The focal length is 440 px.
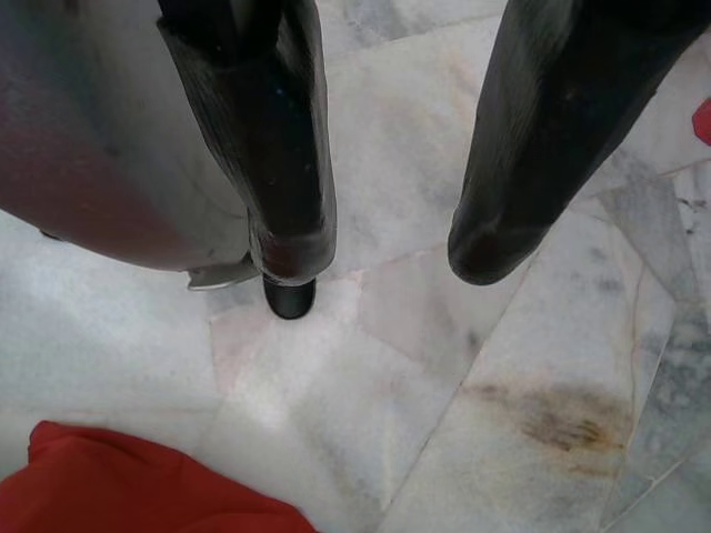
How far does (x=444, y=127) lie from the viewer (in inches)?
25.05

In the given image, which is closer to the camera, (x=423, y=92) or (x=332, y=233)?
(x=332, y=233)

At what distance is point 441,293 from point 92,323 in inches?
18.57

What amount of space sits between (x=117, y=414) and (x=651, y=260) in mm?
791

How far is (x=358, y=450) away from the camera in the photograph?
0.594m

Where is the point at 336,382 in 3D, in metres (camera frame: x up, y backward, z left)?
(-0.150, -0.599, 0.029)

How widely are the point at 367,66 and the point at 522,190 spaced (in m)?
0.634

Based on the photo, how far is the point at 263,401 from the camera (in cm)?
58.7

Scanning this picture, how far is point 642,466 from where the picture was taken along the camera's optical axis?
626 mm

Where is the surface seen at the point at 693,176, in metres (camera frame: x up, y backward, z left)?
(0.152, -0.675, -0.526)

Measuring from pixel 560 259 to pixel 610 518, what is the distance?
0.374 m

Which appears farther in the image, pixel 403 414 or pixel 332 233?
pixel 403 414

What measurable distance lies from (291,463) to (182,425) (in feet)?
0.499

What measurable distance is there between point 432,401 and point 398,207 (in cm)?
27.7

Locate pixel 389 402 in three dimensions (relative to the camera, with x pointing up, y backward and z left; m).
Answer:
(-0.179, -0.604, -0.044)

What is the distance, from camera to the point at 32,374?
0.562 meters

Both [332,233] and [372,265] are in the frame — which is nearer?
[332,233]

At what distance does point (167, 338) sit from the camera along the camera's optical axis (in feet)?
1.906

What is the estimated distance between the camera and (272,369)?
23.30 inches

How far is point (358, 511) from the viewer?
58.7 cm

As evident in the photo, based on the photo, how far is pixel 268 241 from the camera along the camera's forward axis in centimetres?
8.0
